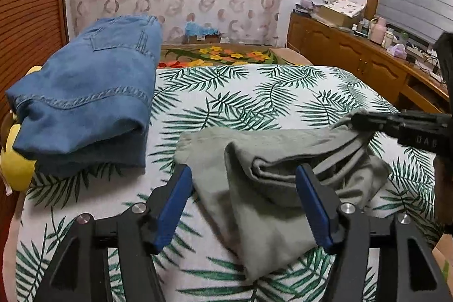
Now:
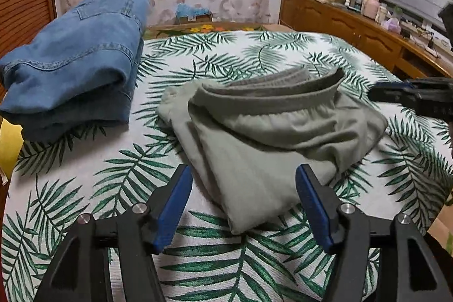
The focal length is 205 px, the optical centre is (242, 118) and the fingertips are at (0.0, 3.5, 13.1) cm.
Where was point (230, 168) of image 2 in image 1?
[245, 214]
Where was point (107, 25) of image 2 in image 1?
[122, 64]
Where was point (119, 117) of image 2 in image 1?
[135, 162]
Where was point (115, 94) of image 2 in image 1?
[132, 139]
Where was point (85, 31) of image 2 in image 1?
[99, 67]
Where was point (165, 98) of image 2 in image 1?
[181, 144]
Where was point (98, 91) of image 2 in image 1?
[115, 137]
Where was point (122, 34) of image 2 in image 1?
[138, 75]
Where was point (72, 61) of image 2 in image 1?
[87, 103]
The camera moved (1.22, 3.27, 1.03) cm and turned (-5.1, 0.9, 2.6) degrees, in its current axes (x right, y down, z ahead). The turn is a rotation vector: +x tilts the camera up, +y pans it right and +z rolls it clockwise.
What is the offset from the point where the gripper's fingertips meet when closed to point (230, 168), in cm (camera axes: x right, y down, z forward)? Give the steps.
Same point in image 1: (245, 214)
Lens distortion: too large to triangulate
Depth by eye ≈ 13.7 cm
Right of the camera = (x - centre x) * depth / focal length = (230 - 242) * 13.7 / 205 = -0.8 cm
Down from the camera = (y - centre y) * depth / focal length = (168 - 118) * 13.7 / 205 = 3.3 cm
Offset = (right, down, depth) - fingertips = (-0.8, 3.3, 13.7) - (0.0, 3.5, 13.1) = (-0.8, -0.2, 0.6) cm
Would the fingertips close on that exact spot? maybe
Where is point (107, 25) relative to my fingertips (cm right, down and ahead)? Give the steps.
Same point in image 1: (122, 64)
Lens distortion: too large to triangulate
Depth by eye ≈ 17.5 cm
Right of the camera ≈ -15.1 cm
Down from the camera ≈ -10.3 cm
Offset = (right, down, depth) - fingertips = (-15.1, -10.3, 17.5) - (0.0, 3.5, 13.1) = (-15.1, -13.8, 4.4) cm
Would the fingertips close on that exact spot? no
